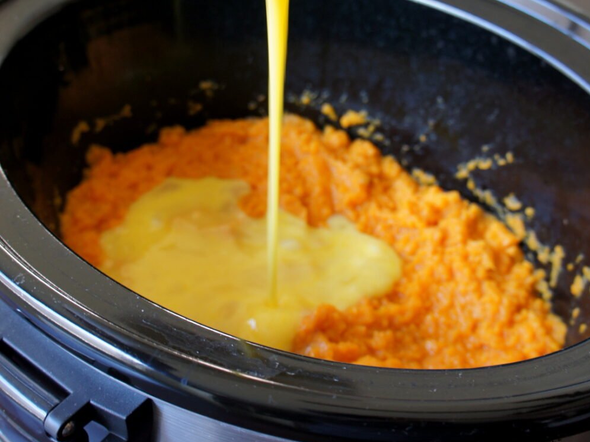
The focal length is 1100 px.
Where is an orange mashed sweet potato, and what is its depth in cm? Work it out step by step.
Position in the image: (382, 201)
Edge pixels: (96, 147), (563, 327)
Apparent size = sqrt((563 - 96)^2 + (327 - 147)^2) = 500 px
Physical size: about 23.1 cm
Depth = focal length * physical size / apparent size = 1100 * 23.1 / 500 = 50.8 cm
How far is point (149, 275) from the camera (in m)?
0.473
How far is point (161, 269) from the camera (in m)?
0.477
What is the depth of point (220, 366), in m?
0.332
